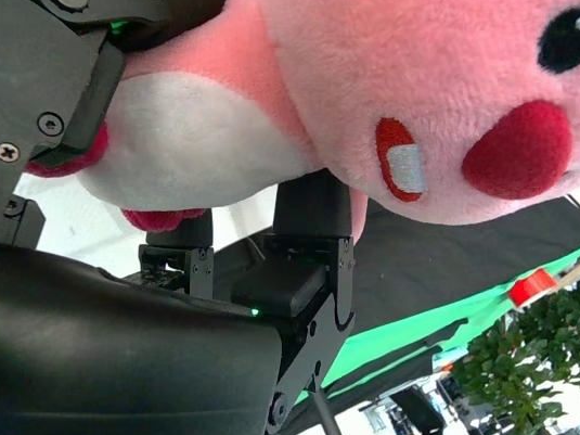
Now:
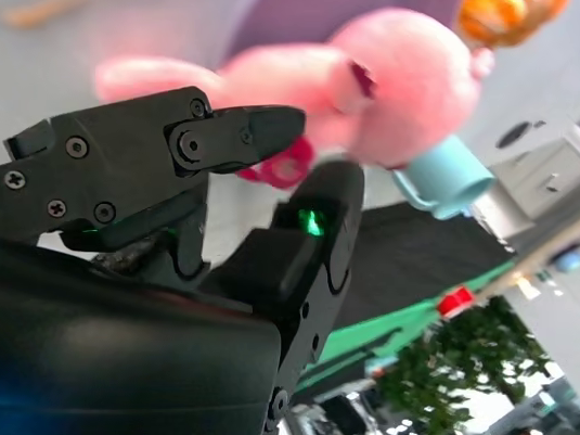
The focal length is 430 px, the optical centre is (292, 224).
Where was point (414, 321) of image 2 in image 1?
[484, 310]
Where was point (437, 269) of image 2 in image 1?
[510, 250]
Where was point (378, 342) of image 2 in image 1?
[441, 334]
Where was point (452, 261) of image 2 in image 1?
[529, 240]
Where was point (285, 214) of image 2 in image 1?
moved
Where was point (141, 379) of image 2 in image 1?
on the gripper
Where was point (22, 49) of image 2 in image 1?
out of view
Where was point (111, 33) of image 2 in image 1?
out of view
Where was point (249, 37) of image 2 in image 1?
out of view
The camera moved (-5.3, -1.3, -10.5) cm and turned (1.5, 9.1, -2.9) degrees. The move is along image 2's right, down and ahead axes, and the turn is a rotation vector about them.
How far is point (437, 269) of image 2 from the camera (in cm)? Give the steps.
Same point in image 1: (510, 250)
Lens distortion: small
With the camera's turn undone = (510, 250) rotated by (-1.5, -9.1, 2.9) degrees = (429, 268)
Parallax in x = 429 - 437 = -8 px, too small to triangulate
Estimated depth ≈ 103.2 cm
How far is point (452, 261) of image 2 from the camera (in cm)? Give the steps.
Same point in image 1: (529, 240)
Lens distortion: small
With the camera's turn undone = (529, 240) rotated by (-1.5, -9.1, 2.9) degrees = (446, 259)
Parallax in x = 446 - 452 = -6 px, too small to triangulate
Estimated depth ≈ 105.8 cm
